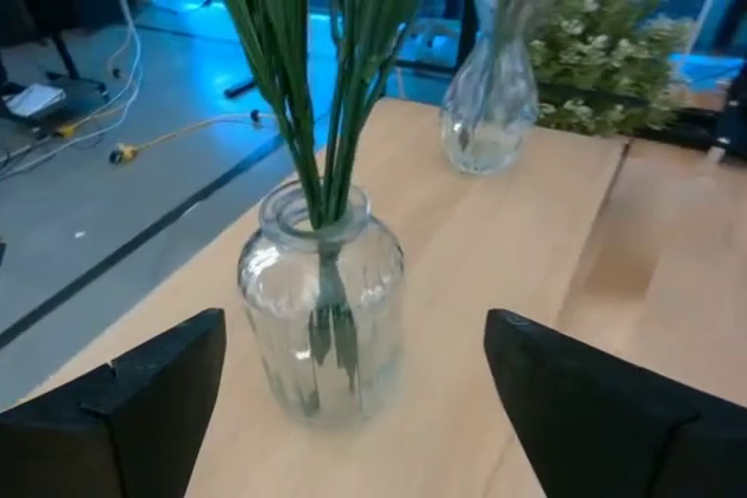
1. In image pixels, stepping by dx = x of the vase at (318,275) minus x of the bushy plant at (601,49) moves you which way, right or left?
left
2. Does the vase sit sideways between the bushy plant and the image's right edge?
no
3. If the arm drove the camera straight at either of the bushy plant or the vase at the same speed, which would leave less time to stop before impact?
the vase
